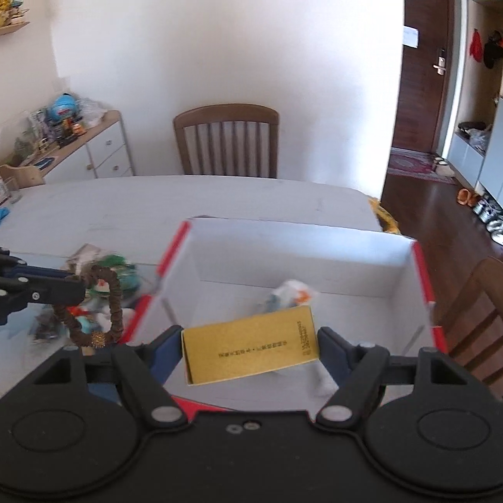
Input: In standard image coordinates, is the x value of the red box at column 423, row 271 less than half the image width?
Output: no
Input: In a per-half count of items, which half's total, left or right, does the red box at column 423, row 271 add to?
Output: right
